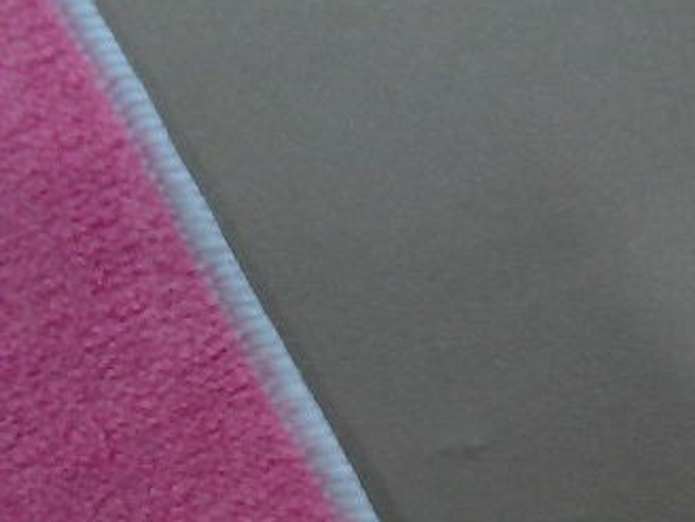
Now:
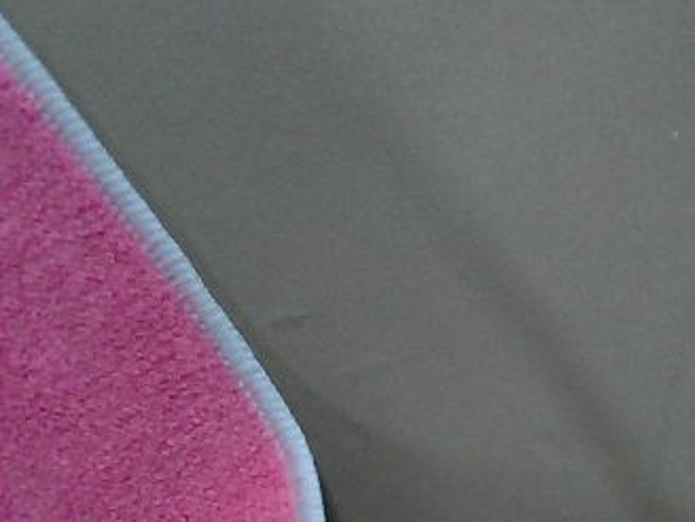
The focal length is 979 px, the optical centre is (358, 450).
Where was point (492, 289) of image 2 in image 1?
out of view
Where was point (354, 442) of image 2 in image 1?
out of view
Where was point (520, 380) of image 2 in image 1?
out of view
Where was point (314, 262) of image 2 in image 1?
[505, 380]
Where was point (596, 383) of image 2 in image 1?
out of view
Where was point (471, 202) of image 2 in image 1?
out of view
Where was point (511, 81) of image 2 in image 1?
out of view
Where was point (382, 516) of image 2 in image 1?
out of view
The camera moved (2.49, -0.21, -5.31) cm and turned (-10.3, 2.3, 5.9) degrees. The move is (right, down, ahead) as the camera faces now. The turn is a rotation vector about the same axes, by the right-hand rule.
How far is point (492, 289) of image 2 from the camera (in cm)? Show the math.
Match in image 1: out of view, so can't triangulate
Estimated depth ≈ 21.3 cm
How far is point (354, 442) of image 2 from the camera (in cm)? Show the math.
Match in image 1: out of view, so can't triangulate
Estimated depth ≈ 22.0 cm
